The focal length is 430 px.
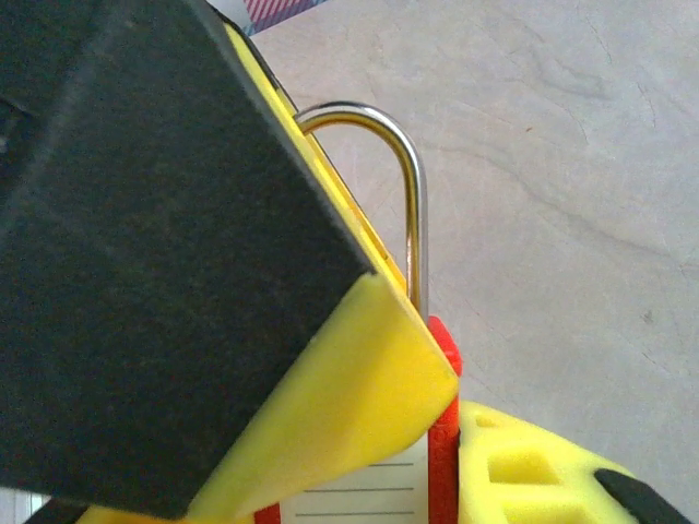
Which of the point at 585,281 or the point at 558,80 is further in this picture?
the point at 558,80

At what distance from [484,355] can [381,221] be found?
13.1 cm

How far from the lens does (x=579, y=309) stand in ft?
0.918

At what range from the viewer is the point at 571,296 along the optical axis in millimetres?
285

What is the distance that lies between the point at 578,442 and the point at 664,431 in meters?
0.046

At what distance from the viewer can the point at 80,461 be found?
0.142ft

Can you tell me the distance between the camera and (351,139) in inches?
15.65

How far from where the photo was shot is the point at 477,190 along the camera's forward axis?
342mm

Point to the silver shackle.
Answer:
(413, 207)

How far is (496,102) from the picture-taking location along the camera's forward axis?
386mm

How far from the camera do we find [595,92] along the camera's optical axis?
1.212ft

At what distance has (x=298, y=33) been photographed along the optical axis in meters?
0.500

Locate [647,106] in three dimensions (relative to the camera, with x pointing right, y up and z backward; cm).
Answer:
(25.0, 13.0, -35.1)

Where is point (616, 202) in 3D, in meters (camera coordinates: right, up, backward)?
(0.200, 0.045, -0.313)

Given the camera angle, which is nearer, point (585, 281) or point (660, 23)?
point (585, 281)

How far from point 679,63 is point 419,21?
248mm

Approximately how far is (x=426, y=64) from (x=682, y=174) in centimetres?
24.3

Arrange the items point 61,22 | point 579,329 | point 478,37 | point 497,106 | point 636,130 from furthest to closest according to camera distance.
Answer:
point 478,37 > point 497,106 > point 636,130 > point 579,329 > point 61,22
